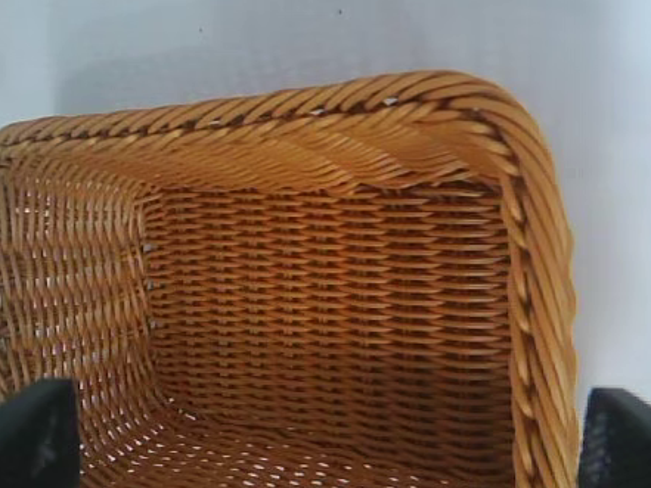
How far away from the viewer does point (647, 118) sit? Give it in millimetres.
Approx. 254 millimetres
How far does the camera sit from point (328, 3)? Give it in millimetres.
Approx. 320 millimetres
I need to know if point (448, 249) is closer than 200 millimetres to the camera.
No
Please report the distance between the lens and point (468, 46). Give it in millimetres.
Approx. 287 millimetres
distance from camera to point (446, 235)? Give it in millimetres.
Approx. 292 millimetres
